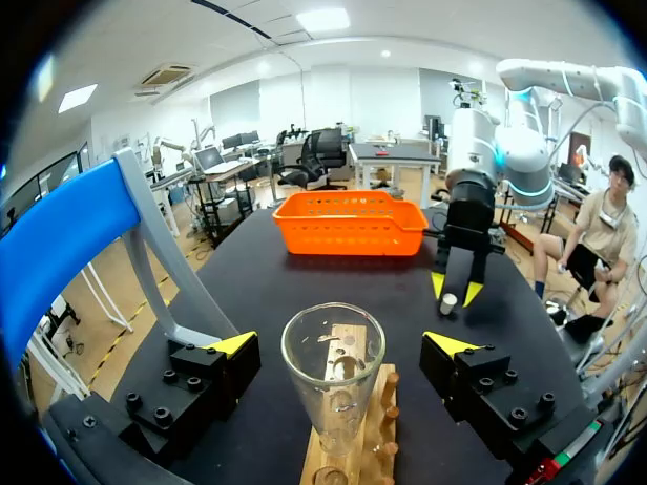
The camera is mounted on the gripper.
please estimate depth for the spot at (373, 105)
Approximately 422.1 centimetres.
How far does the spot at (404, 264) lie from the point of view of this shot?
Approximately 39.5 centimetres.
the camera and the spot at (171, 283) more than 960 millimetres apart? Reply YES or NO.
YES.
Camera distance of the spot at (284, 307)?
Approximately 33.0 centimetres.
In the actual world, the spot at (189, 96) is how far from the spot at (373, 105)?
Approximately 448.2 centimetres.
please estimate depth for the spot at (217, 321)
Approximately 21.2 centimetres.
